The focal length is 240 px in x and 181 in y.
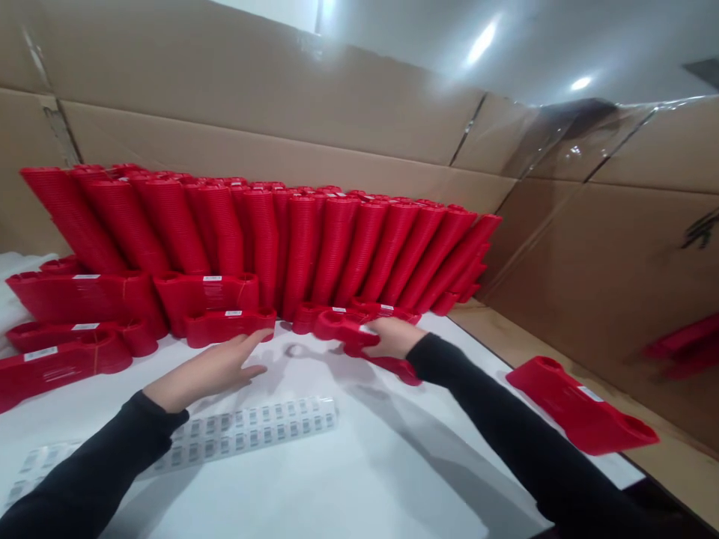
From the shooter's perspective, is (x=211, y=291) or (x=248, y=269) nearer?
(x=211, y=291)

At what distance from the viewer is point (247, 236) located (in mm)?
365

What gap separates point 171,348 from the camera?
360mm

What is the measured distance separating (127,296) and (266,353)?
25.2cm

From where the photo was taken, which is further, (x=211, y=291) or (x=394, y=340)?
(x=211, y=291)

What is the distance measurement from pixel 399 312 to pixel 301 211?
328mm

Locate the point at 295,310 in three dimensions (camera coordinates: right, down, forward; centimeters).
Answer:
(-12.5, 10.7, 45.2)

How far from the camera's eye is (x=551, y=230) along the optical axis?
618 mm

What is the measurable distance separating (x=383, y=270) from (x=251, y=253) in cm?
26.6

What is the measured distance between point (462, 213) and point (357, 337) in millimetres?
366

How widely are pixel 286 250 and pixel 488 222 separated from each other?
0.408m

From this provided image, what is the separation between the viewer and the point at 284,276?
449 millimetres

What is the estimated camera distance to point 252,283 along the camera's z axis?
14.56 inches

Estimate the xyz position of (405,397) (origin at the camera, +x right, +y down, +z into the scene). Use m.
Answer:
(0.070, 0.268, 0.392)

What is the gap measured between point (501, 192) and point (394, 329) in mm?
612

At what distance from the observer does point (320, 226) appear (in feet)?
1.333

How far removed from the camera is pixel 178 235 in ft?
1.005

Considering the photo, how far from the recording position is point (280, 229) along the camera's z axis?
38.7 centimetres

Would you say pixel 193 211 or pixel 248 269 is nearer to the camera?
pixel 193 211

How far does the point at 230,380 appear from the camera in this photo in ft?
0.804

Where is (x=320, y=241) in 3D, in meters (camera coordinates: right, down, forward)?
(-0.072, -0.067, 0.426)
